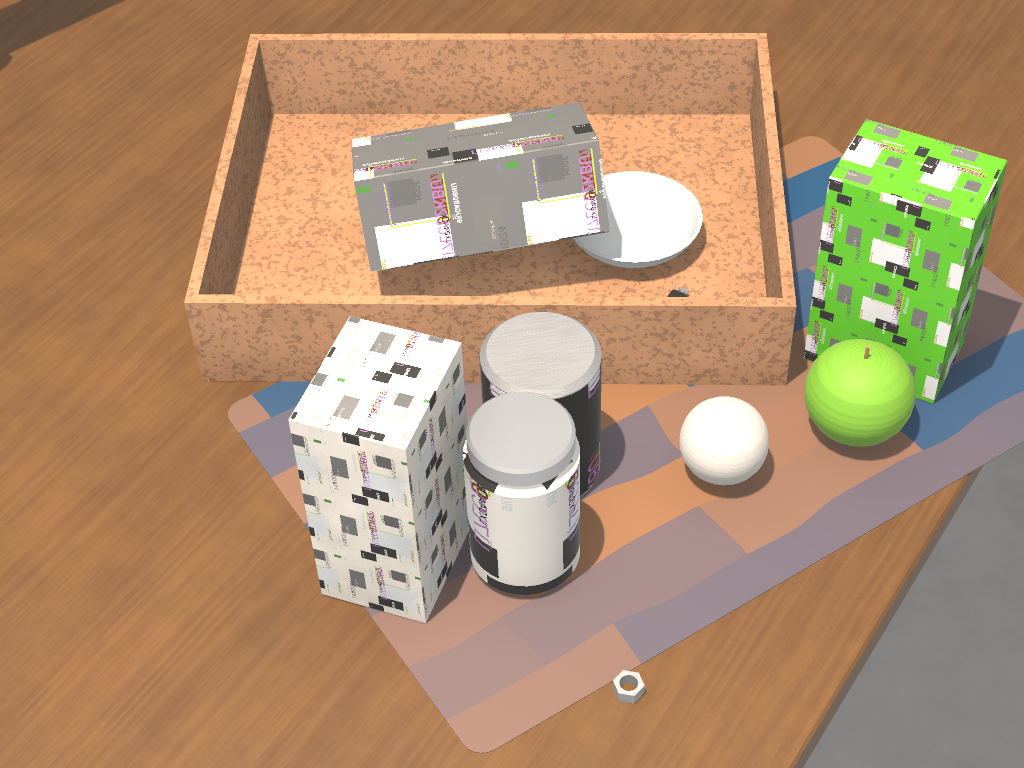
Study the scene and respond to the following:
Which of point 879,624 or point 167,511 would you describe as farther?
point 167,511

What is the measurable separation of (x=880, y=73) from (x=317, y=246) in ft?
1.602

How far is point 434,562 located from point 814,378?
10.82 inches

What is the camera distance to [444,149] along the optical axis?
3.792ft

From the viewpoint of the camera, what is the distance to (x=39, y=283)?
4.038ft

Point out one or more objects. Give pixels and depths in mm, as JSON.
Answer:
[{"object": "nut", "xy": [631, 679], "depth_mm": 978}]

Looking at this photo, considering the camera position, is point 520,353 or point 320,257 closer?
point 520,353

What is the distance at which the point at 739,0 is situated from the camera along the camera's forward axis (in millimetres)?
1448

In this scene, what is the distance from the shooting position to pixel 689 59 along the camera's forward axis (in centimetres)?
129.9

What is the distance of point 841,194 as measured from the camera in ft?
3.412

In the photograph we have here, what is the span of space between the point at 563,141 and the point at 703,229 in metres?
0.160

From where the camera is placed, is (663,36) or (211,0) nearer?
(663,36)

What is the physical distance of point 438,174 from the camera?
1128mm

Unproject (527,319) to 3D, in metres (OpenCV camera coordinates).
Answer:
(0.010, -0.040, 1.033)

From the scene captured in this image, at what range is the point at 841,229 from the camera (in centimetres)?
105.9

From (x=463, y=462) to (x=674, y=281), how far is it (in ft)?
0.980

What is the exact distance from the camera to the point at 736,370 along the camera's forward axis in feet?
3.706

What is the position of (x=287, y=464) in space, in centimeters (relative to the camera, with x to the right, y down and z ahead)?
(-14.8, 5.3, 110.4)
